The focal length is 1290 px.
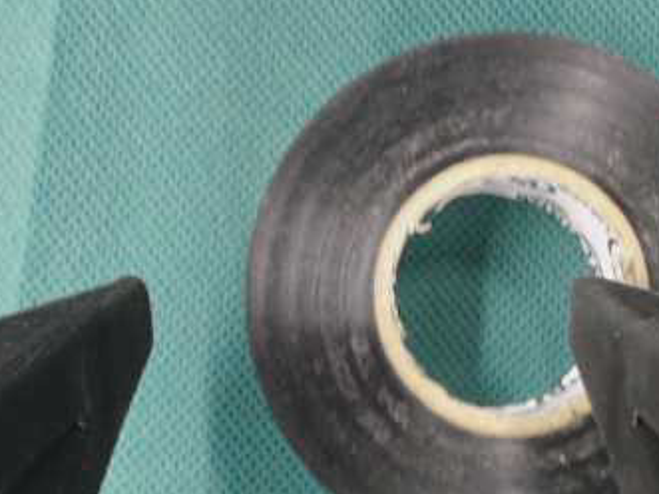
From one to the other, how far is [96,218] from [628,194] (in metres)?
0.075

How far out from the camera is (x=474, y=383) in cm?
18.5

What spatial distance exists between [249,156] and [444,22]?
0.035m

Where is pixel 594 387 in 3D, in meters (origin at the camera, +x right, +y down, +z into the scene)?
(0.030, 0.016, 0.147)

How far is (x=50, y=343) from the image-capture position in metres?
0.124

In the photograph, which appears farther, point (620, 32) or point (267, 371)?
point (620, 32)

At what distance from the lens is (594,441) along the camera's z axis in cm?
16.8

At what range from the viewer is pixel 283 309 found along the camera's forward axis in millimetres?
168

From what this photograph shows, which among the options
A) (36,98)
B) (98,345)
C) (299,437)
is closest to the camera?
(98,345)

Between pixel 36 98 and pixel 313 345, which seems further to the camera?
pixel 36 98

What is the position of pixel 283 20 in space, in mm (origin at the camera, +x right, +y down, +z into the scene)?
(-7, -33, 192)

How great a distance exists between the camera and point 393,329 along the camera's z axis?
0.555 ft

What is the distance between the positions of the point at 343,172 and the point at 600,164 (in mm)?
34

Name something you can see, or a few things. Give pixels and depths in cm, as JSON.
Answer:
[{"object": "black tape roll", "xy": [508, 291], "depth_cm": 18.7}]

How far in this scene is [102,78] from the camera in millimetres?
190

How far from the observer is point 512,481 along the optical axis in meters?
0.167

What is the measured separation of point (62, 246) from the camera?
0.187 m
